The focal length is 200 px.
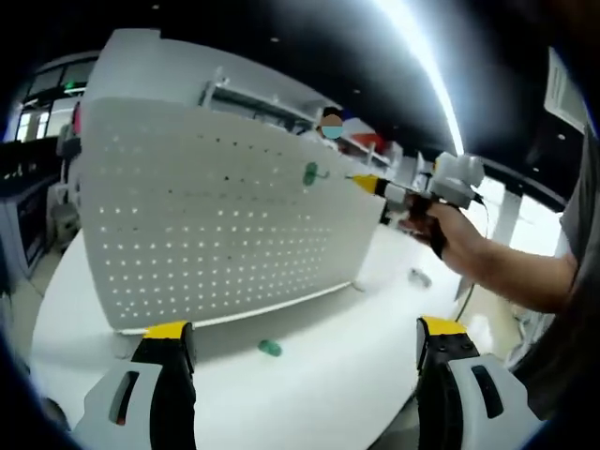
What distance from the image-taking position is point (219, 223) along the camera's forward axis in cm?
28.3

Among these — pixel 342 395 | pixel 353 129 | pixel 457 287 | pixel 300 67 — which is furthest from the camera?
pixel 353 129

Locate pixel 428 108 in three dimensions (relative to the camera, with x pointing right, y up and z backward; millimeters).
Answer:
(2151, 2071, -2422)

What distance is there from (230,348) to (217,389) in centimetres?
9.5

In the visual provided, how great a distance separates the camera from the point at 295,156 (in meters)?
0.32

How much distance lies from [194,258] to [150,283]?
8.9 centimetres

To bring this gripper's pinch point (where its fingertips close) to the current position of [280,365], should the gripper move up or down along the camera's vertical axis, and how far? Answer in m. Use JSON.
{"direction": "down", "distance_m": 0.193}

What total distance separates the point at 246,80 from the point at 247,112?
1.740 feet

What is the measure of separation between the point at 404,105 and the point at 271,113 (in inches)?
89.87

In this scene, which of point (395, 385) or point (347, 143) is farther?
point (347, 143)

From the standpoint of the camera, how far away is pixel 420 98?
2268mm

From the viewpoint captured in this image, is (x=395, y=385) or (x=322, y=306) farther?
(x=322, y=306)

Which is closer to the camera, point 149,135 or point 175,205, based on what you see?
point 149,135

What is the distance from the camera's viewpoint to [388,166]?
4490mm

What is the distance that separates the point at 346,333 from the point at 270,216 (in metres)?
0.32

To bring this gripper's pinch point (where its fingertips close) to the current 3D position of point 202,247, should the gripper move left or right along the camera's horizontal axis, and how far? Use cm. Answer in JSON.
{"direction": "left", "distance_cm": 15.2}

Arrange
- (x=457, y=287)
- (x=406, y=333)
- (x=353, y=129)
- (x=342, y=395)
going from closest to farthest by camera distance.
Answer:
(x=342, y=395), (x=406, y=333), (x=457, y=287), (x=353, y=129)

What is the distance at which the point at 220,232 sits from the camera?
11.43 inches

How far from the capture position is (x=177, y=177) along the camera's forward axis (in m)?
0.22

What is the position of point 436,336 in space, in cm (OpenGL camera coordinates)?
(6.9, -5.5, -7.5)

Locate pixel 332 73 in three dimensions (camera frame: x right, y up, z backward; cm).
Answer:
(45.0, 238.8, -234.0)

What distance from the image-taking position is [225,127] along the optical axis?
22.9 cm

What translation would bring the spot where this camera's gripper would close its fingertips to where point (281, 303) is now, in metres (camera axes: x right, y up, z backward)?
(-0.049, -0.128, -0.334)

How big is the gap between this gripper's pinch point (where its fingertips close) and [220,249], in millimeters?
219

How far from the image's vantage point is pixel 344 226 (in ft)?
1.63

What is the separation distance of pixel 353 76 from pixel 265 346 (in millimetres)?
3314

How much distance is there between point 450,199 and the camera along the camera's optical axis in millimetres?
203
